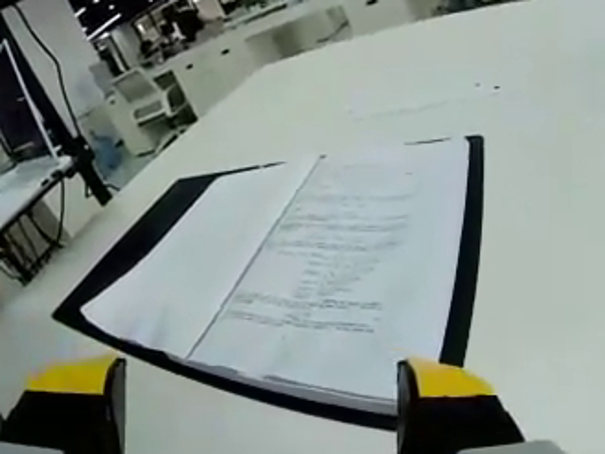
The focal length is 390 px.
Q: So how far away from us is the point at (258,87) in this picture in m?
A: Approx. 0.990 meters
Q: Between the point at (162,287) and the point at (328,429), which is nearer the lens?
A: The point at (328,429)
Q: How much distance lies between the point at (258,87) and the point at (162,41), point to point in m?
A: Approx. 4.648 meters
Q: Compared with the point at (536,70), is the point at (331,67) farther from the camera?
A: Yes
